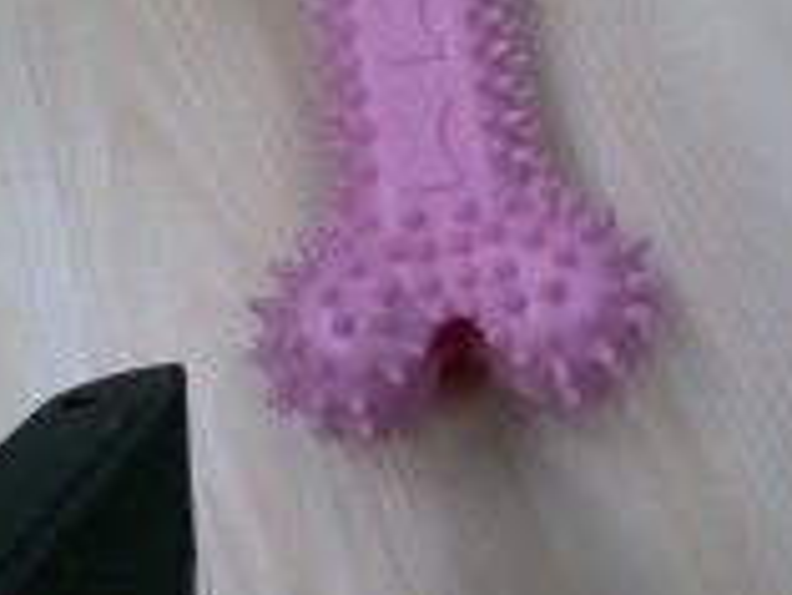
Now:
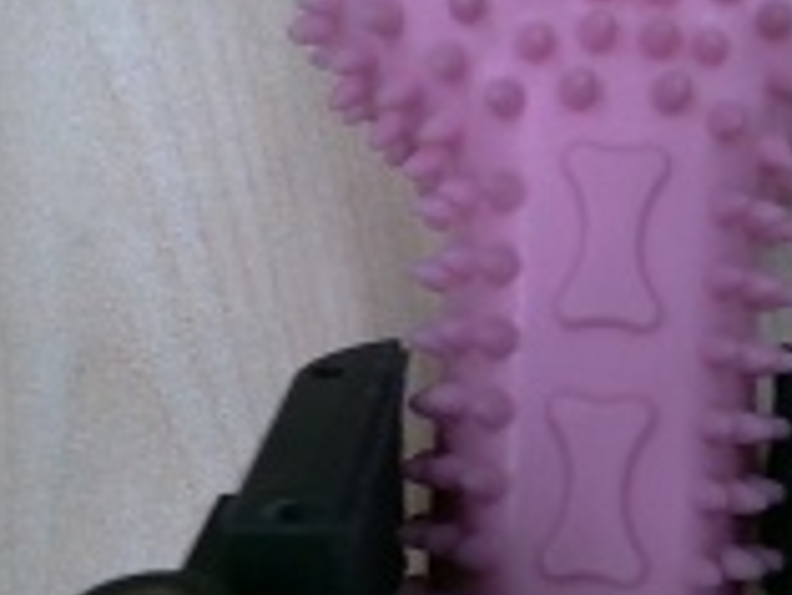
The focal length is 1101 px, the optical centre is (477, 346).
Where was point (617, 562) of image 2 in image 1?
[425, 46]
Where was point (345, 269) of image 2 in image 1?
[266, 43]
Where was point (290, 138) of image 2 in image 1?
out of view
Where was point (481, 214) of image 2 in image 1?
out of view
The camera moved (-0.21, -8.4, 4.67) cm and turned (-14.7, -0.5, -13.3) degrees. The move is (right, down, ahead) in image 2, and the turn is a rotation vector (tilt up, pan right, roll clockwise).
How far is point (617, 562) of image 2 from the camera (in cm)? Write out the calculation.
Match in image 1: (425, 46)
Lens distortion: small
With the camera's turn undone = (425, 46) rotated by (14.7, 0.5, 13.3) degrees = (543, -289)
Disparity in y = -289 - 562 = -851 px
Pixels from centre = -289 - 346 = -635 px
Depth = (focal length * move down - pixels from centre * move ahead) / disparity = (1101 * (-8.4) - (-635) * 4.67) / (-851) = (-9248.4 - (-2965.45)) / (-851) = -6282.95 / (-851) = 7.4 cm
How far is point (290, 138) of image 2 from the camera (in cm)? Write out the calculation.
Match in image 1: out of view, so can't triangulate
Estimated depth: about 11.9 cm
